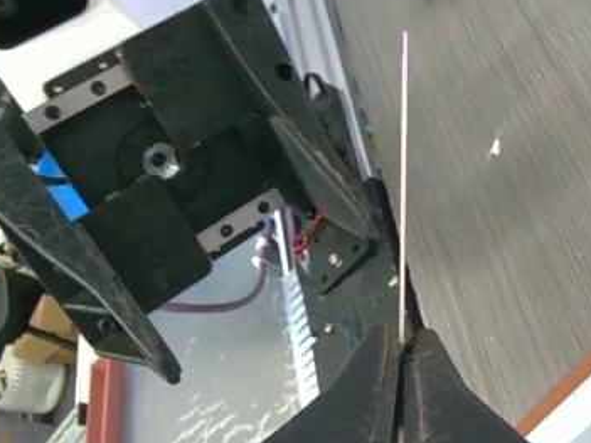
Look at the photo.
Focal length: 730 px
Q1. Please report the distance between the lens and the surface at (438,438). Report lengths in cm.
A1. It's about 8.3 centimeters away.

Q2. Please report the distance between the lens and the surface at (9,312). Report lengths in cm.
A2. It's about 246.4 centimeters away.

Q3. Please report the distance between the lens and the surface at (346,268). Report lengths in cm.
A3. It's about 55.5 centimeters away.

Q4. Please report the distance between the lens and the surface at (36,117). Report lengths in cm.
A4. It's about 30.9 centimeters away.

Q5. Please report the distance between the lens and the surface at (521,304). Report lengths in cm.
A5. It's about 40.8 centimeters away.

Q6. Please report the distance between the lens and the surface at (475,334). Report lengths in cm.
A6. It's about 43.3 centimeters away.

